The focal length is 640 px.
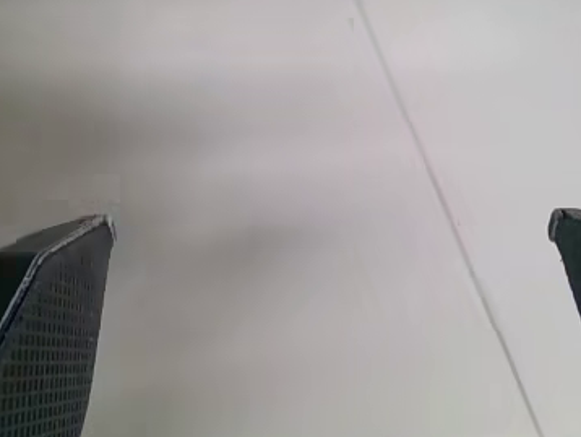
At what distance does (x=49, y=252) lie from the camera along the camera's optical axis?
0.247 ft

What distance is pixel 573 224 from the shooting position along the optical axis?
100 millimetres

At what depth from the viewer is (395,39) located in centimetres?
34.5

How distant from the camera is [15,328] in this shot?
0.211ft

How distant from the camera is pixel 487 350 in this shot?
295 mm

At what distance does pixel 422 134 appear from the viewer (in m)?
0.328

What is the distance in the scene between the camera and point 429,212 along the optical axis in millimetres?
309

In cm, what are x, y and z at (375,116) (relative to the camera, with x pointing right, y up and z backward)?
(4.1, 5.0, -31.4)

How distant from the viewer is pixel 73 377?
8.1cm

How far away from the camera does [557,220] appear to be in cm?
10.5
